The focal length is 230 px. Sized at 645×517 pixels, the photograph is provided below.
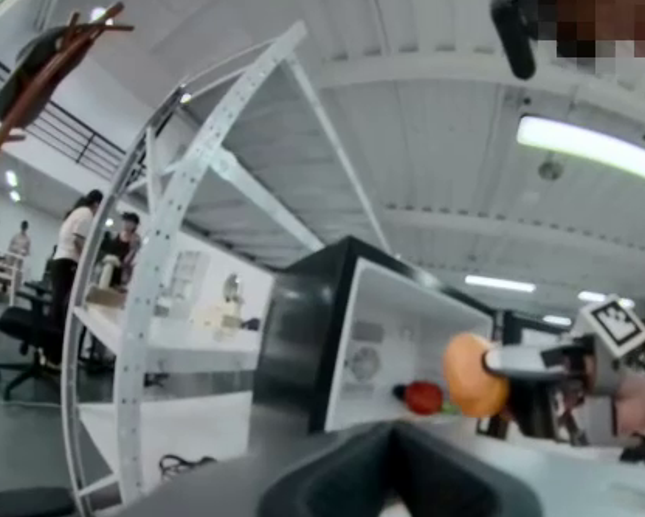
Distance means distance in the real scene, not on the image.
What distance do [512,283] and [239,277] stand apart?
4857mm

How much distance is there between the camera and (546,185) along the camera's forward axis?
1.60 metres

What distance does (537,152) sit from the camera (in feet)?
4.56

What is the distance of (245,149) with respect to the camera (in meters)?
1.12

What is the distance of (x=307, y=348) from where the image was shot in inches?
10.87

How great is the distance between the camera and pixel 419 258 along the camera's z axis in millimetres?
4229

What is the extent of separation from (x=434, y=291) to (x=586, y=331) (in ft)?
0.73

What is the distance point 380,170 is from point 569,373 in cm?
256.4

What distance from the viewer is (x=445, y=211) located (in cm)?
266.4

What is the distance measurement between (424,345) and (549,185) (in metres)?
2.35

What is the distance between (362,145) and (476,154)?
1.06m

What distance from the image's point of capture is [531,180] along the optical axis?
5.448ft

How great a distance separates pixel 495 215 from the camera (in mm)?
2313

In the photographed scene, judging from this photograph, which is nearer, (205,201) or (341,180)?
(205,201)

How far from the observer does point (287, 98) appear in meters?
0.77

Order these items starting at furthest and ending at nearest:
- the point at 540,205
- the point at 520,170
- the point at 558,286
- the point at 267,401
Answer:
1. the point at 558,286
2. the point at 540,205
3. the point at 520,170
4. the point at 267,401

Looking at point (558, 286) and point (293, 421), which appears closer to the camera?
point (293, 421)

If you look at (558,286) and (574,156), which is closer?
(574,156)

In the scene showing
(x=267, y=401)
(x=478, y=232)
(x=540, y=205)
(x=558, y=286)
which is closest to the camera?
(x=267, y=401)

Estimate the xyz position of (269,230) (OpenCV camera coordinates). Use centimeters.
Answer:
(-18.1, -9.5, 82.7)

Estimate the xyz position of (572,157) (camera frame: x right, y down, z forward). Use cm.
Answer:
(194.7, -99.2, 121.0)

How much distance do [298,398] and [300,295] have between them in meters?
0.15

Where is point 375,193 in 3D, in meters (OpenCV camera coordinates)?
(0.616, -0.802, 2.795)
